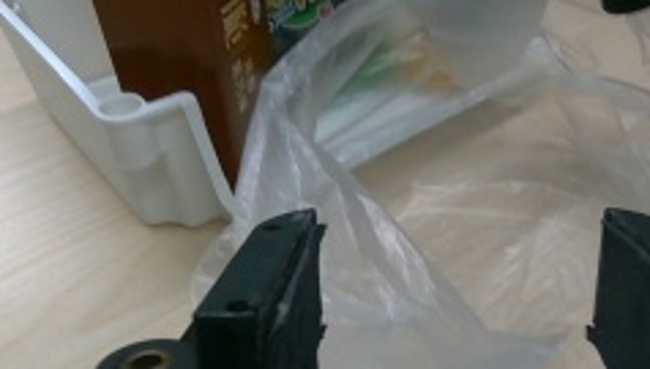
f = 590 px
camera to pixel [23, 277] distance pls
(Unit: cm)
Roughly 28.4 centimeters

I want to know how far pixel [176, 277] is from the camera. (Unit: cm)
Roughly 28.1 centimeters

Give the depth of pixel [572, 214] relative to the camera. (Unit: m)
Roughly 0.297 meters

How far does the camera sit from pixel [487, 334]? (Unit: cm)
Roughly 15.3 centimeters

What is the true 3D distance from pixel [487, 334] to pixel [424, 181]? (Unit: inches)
Roughly 6.9 inches

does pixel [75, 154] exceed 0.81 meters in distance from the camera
No

